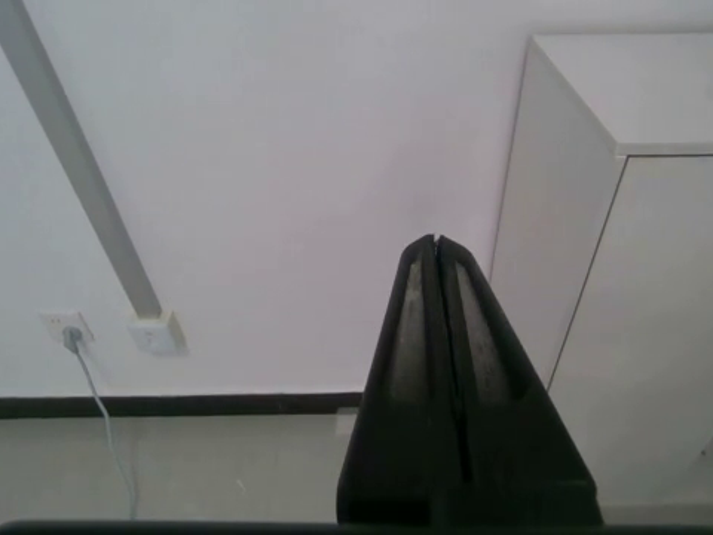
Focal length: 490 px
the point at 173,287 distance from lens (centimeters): 64.8
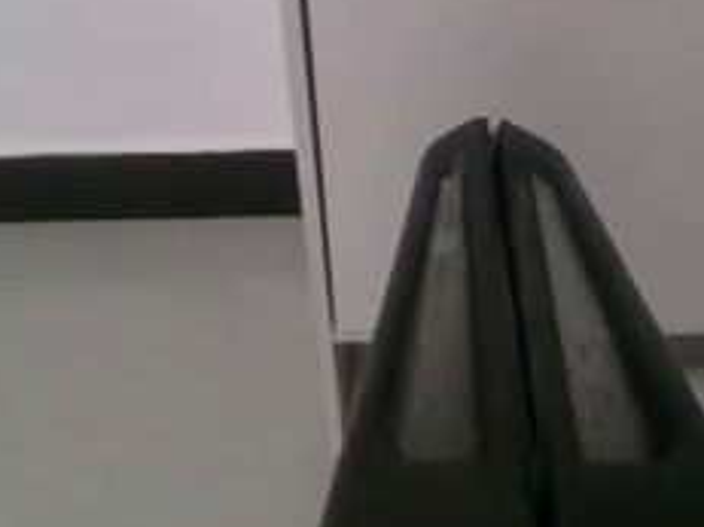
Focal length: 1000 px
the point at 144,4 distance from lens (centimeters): 60.9
